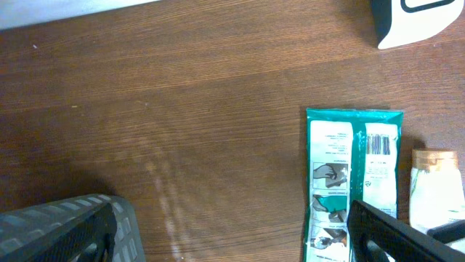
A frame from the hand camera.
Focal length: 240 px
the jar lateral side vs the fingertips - Right
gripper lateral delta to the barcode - Right 21.4 centimeters
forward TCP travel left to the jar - 17.8 centimeters
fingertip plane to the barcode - 22.9 centimeters
